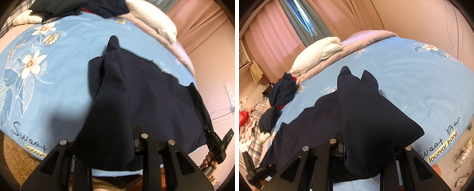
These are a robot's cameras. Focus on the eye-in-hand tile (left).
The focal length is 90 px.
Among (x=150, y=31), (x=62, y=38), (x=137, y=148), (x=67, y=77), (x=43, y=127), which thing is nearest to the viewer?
(x=137, y=148)

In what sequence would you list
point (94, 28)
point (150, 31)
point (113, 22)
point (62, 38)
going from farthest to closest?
point (150, 31), point (113, 22), point (94, 28), point (62, 38)

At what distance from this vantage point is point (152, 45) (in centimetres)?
47.1

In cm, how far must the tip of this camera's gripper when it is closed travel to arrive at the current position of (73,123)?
7.8

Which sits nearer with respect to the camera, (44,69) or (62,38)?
(44,69)

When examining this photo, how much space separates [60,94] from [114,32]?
354 mm

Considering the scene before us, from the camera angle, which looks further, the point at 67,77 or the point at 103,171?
the point at 67,77

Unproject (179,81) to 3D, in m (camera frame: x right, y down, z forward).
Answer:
(0.361, -0.084, 0.432)

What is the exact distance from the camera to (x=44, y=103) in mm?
123

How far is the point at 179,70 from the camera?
523 millimetres

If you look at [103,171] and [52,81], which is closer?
[103,171]

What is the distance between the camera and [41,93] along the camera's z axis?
12.6 cm

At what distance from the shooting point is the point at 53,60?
163 millimetres

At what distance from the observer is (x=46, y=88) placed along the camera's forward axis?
0.135 m

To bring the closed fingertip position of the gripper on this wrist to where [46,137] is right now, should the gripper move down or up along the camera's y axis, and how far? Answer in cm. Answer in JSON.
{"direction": "down", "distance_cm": 3.4}

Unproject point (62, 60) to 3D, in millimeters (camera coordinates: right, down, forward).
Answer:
(-130, -84, 174)

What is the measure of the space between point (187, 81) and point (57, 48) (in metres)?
0.790

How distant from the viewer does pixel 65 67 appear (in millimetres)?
171

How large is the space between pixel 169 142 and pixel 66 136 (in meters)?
0.147

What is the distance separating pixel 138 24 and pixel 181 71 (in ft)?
1.609

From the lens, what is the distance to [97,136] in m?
0.073

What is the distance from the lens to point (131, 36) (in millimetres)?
388

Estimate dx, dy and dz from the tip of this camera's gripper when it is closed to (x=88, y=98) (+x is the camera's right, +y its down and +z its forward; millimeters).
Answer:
(-56, -30, 38)

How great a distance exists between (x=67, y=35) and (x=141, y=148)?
1.106ft

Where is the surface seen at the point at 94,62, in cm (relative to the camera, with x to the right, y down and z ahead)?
(-5.2, -7.5, 18.9)

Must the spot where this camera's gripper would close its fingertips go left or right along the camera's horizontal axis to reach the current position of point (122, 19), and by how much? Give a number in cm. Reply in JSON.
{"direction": "right", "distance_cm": 3.4}

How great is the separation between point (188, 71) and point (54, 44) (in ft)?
3.452
